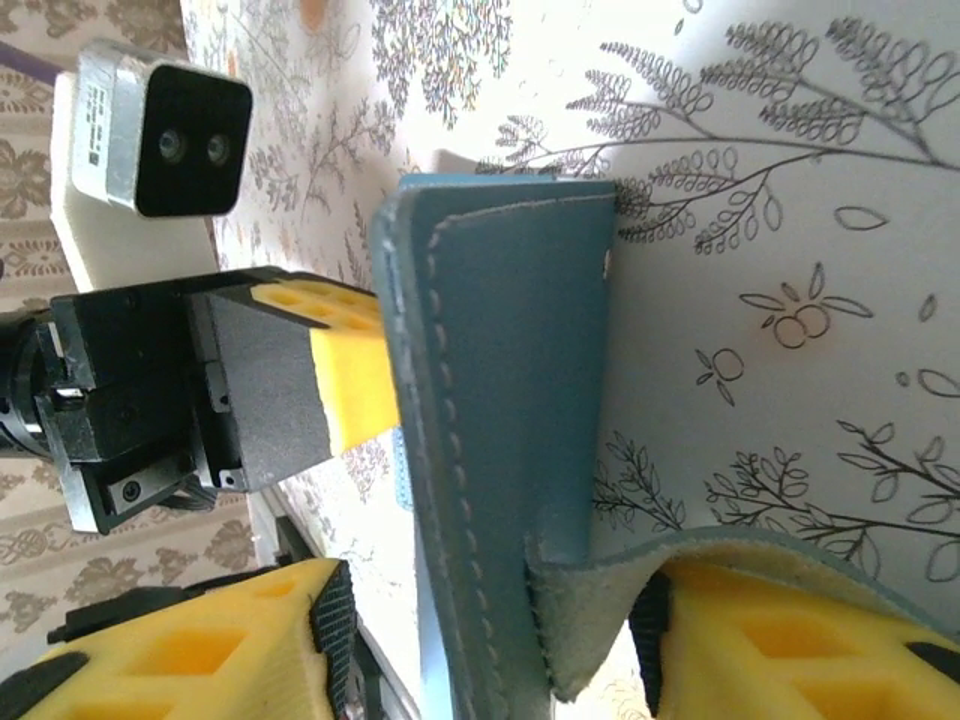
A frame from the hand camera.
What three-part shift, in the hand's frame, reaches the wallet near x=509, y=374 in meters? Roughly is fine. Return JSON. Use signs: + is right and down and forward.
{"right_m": 0.00, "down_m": -0.04, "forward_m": 0.00}
